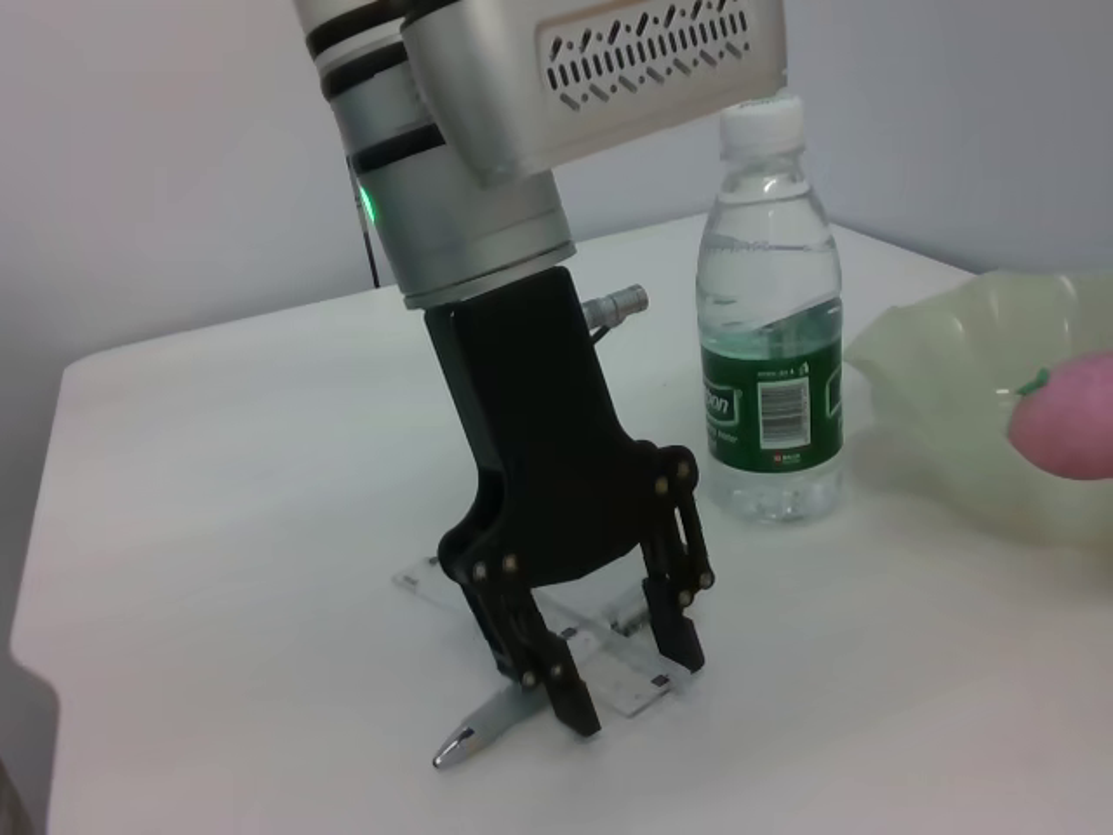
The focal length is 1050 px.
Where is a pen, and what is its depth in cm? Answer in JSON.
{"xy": [473, 740], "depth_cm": 35.4}
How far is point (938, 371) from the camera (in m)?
0.51
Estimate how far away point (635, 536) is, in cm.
32.6
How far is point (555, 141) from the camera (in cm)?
24.6
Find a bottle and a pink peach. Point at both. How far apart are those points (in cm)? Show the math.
Bottle: at (769, 392), depth: about 43.0 cm
Pink peach: at (1070, 416), depth: about 42.3 cm
Gap across the image: about 11.8 cm
Depth gap = 43.0 - 42.3 = 0.7 cm
Straight-line distance = sqrt(gap across the image^2 + depth gap^2) = sqrt(11.8^2 + 0.7^2) = 11.8 cm
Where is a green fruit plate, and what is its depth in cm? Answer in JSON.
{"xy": [931, 373], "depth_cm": 51.0}
